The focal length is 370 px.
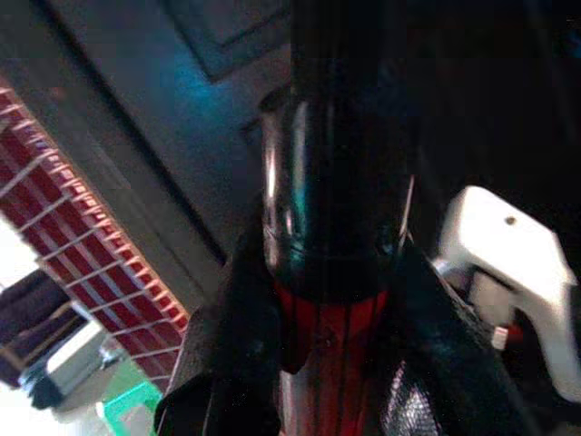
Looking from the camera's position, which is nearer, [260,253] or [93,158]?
[260,253]

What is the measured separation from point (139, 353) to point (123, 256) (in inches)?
7.00

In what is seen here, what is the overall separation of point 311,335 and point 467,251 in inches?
3.44

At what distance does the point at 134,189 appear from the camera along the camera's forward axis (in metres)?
0.465

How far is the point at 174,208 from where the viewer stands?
1.640 feet

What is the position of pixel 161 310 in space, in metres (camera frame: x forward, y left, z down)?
(0.488, 0.174, 0.122)

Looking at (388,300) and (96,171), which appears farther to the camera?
(96,171)

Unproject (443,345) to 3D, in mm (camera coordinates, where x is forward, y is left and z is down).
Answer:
(56, -23, 19)

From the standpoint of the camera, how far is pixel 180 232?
0.492 m

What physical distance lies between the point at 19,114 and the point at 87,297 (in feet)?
0.838

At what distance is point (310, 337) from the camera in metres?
0.066

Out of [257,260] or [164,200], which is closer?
[257,260]

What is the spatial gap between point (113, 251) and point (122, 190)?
0.080m

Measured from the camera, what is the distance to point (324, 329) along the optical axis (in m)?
0.064

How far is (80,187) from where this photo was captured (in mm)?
451

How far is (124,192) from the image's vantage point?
459mm

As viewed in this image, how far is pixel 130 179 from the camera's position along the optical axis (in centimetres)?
46.4

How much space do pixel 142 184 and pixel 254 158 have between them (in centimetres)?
15.5

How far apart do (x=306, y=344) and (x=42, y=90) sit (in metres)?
0.499

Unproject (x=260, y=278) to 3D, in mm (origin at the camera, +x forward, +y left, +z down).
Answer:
(66, 6, 11)

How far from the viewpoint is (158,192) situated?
48.7cm
